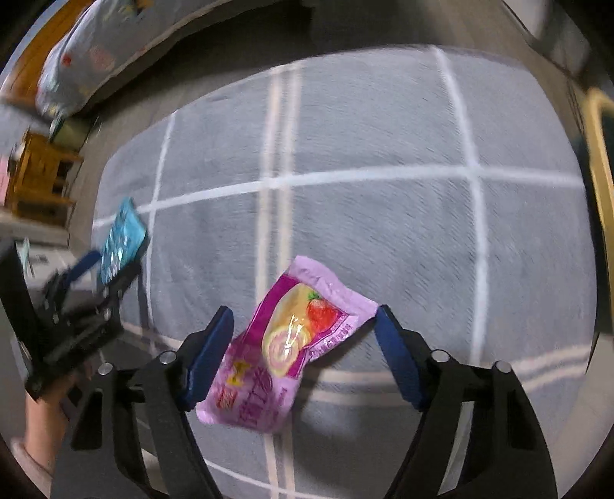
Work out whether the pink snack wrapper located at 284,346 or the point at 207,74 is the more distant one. point at 207,74
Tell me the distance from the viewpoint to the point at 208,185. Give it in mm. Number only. 166
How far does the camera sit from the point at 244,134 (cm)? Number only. 16.0
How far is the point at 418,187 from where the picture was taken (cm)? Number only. 12.1
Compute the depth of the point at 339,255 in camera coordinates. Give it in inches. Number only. 5.2
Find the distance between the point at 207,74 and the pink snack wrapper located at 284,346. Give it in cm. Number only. 74.9
